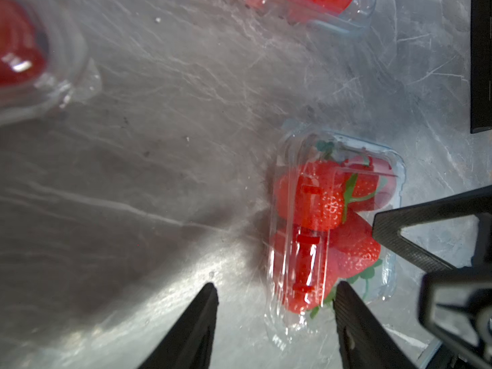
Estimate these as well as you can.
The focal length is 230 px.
> How far to the side of the end effector does the strawberries at 322,198 lie?
I'd say 2.4 centimetres right.
> What is the remaining forward travel for the fingers to reach the strawberries at 322,198?
Roughly 4.0 centimetres ahead of the tips.
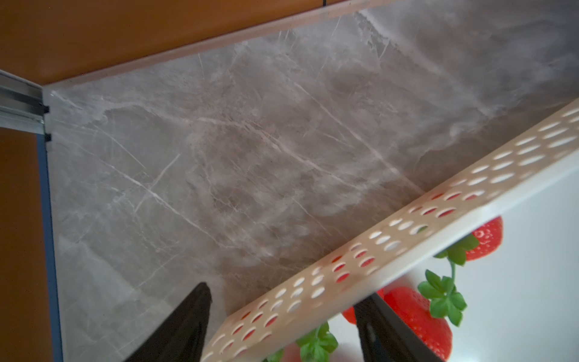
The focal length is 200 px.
> How far to the side of the end effector does the strawberry at 416,316 lie?
I'd say 8.3 centimetres right.
> What is the remaining forward travel for the fingers to reach the strawberry at 416,316?
Roughly 1.4 centimetres ahead of the tips.
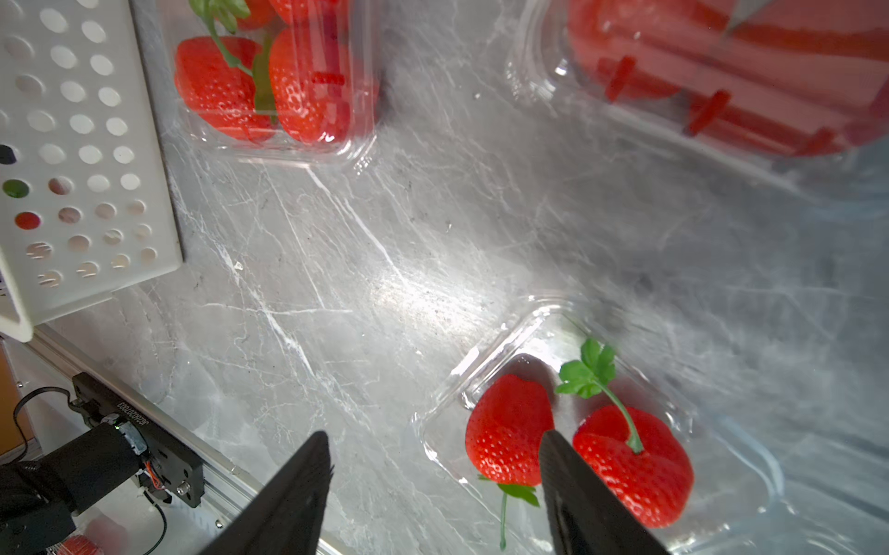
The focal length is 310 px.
> How far to the side of the end effector does the closed container at 274,81 lie?
I'd say 6.1 centimetres left.
> What is the remaining forward travel for the fingers to reach the closed container at 274,81?
Roughly 7.0 centimetres ahead of the tips.
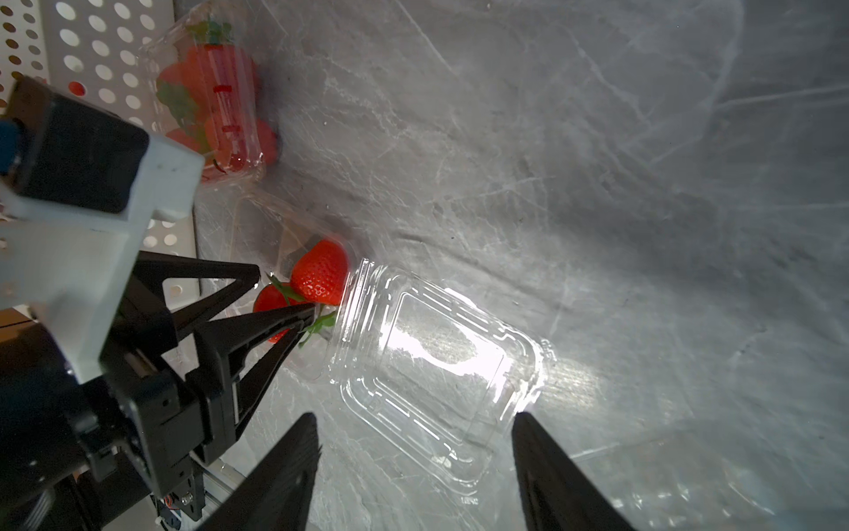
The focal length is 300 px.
> How far to the side of the end effector does the closed container at 215,100 lie?
I'd say 12.9 centimetres left.
> What is the remaining forward travel for the fingers to reach the closed container at 215,100?
Roughly 14.7 centimetres ahead of the tips.
